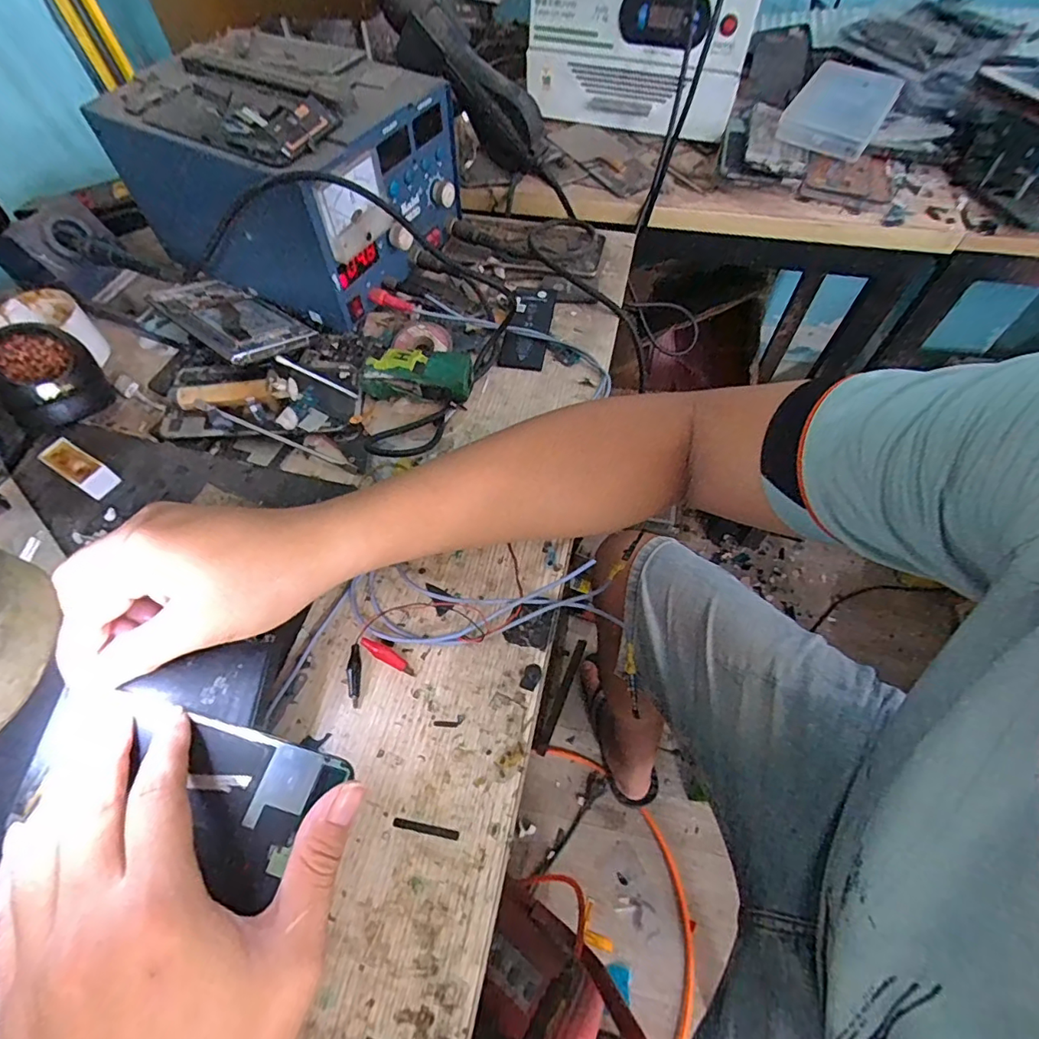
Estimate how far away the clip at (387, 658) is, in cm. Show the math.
Endpoints: (360, 642), (413, 670)
True span ≈ 3.8 cm
Apparent span = √((413 - 360)² + (670 - 642)²) = 60 px
Focal length ≈ 530 px
Depth = focal length × true span / apparent span = 530 × 3.8 / 60 = 33.6 cm
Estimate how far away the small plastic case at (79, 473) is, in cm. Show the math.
Endpoints: (47, 446), (112, 491)
True span ≈ 5.5 cm
Apparent span = √((112 - 47)² + (491 - 446)²) = 79 px
Depth = focal length × true span / apparent span = 530 × 5.5 / 79 = 36.9 cm
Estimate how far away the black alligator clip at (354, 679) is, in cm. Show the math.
Endpoints: (358, 643), (354, 707)
True span ≈ 4.0 cm
Apparent span = √((358 - 354)² + (707 - 643)²) = 64 px
Depth = focal length × true span / apparent span = 530 × 4.0 / 64 = 33.1 cm
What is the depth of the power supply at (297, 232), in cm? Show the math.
Endpoints: (85, 119), (456, 119)
True span ≈ 32.8 cm
Apparent span = 456 - 85 = 371 px
Depth = focal length × true span / apparent span = 530 × 32.8 / 371 = 46.9 cm
